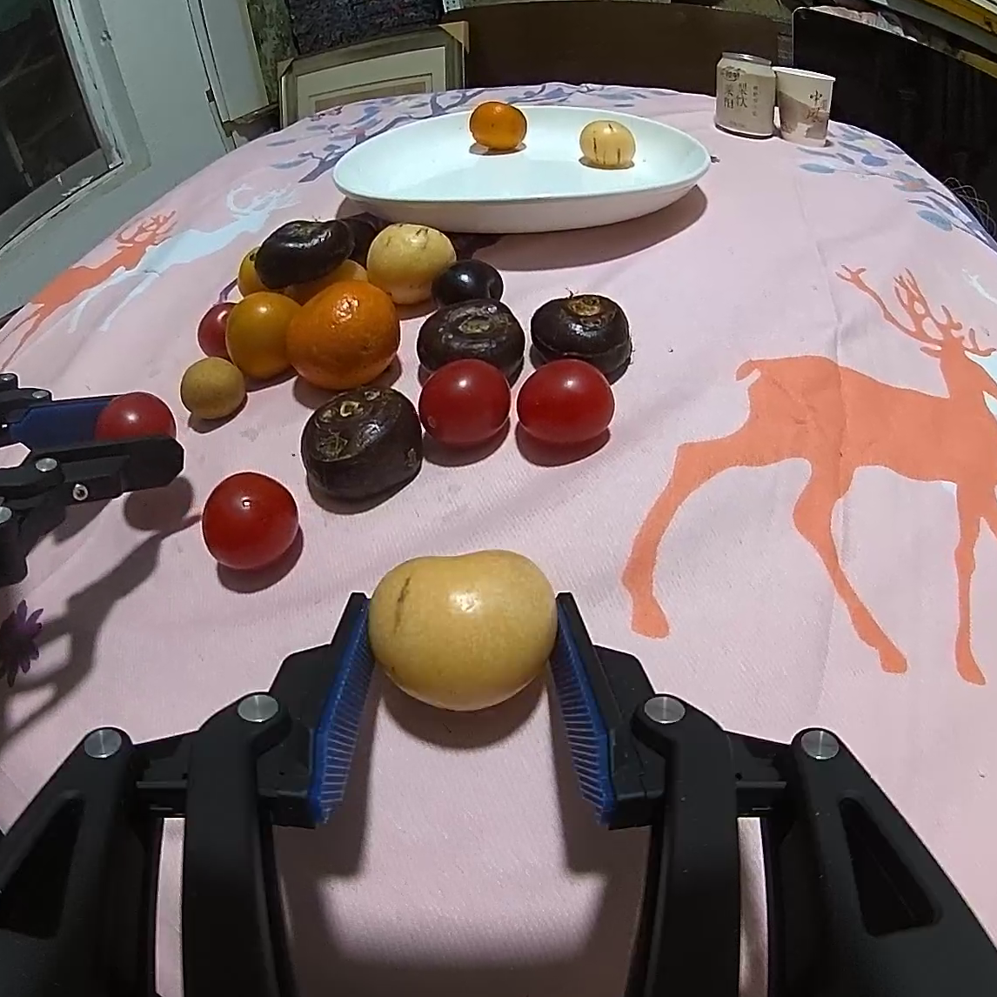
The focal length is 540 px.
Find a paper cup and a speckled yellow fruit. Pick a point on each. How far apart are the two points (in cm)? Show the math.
Paper cup: at (806, 94), depth ≈ 36.0 cm
Speckled yellow fruit: at (462, 632), depth ≈ 9.7 cm
Offset in the image plane ≈ 54.4 cm
Depth offset = 36.0 − 9.7 = 26.3 cm
Total distance = √(offset in the image plane² + depth offset²) = √(54.4² + 26.3²) = 60.4 cm
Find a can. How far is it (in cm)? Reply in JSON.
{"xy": [743, 77], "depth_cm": 37.4}
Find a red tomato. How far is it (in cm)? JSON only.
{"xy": [250, 522], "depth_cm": 14.7}
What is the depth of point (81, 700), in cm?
13.0
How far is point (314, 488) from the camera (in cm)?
18.2
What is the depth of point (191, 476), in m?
0.194
